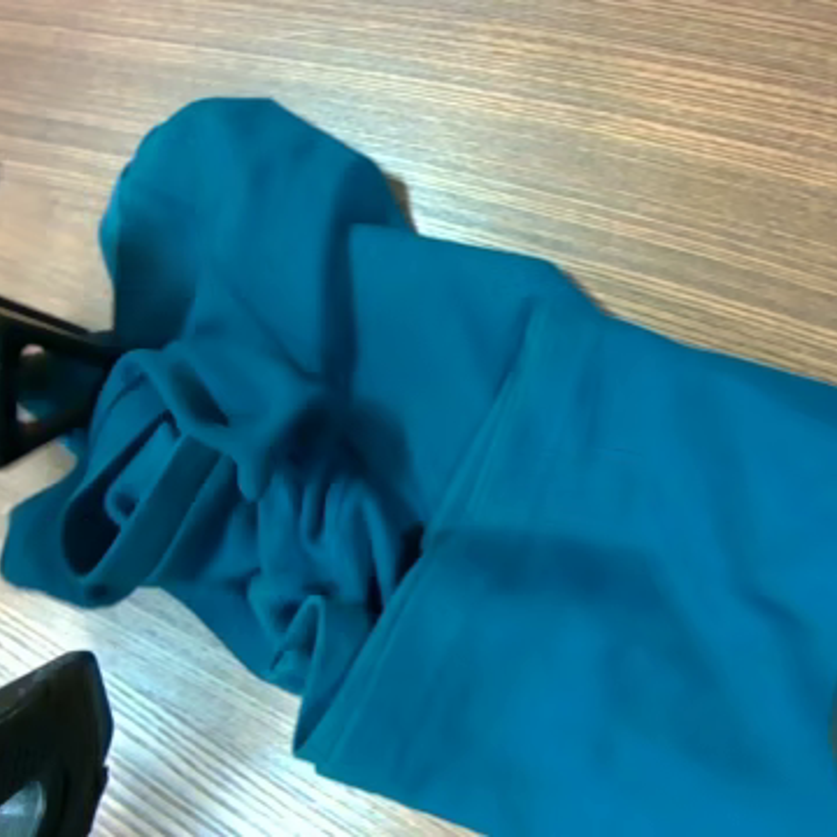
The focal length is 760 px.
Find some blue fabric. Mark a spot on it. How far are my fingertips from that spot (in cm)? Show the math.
Where the fingertips would meet: pixel (484, 693), depth ≈ 9.5 cm
Blue fabric: pixel (547, 533), depth ≈ 29.4 cm
Forward = object depth - fingertip depth = 29.4 - 9.5 = 19.9 cm
Right of the fingertips ≈ 2.4 cm
Down from the fingertips ≈ 1.1 cm
Straight-line distance = sqrt(forward^2 + right^2 + down^2) = sqrt(19.9^2 + 2.4^2 + 1.1^2) = 20.1 cm
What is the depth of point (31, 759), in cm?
7.7
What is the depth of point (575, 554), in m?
0.289
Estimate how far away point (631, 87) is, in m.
0.331
